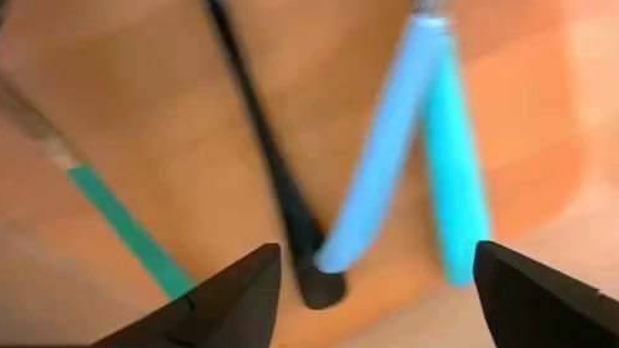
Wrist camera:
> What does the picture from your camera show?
It shows a blurry view of several long, thin objects with coloured handles lying on an orange-brown surface, with dark gripper fingers at the bottom edge.
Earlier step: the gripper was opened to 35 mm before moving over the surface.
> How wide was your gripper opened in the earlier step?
It was opened to 35 mm.
> I'm trying to figure out if the surface at 511,269 or the black handle at pixel 271,146 is closer to the camera. Which?
The surface at 511,269.
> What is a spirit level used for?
It is used to check whether a surface is perfectly horizontal or vertical.
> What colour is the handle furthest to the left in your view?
Green
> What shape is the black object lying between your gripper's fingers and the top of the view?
Long and thin, wider at one end
